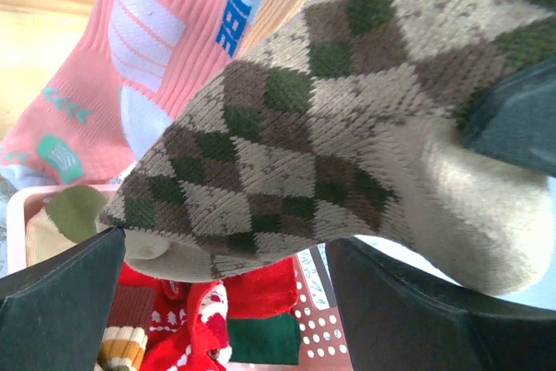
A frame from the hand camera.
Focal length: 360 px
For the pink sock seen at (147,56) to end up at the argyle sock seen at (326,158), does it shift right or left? right
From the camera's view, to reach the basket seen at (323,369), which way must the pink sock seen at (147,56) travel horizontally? right
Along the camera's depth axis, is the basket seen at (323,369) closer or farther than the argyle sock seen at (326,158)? farther
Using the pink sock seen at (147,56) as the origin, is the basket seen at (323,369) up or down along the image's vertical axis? down
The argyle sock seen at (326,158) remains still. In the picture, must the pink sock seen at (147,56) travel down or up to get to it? down
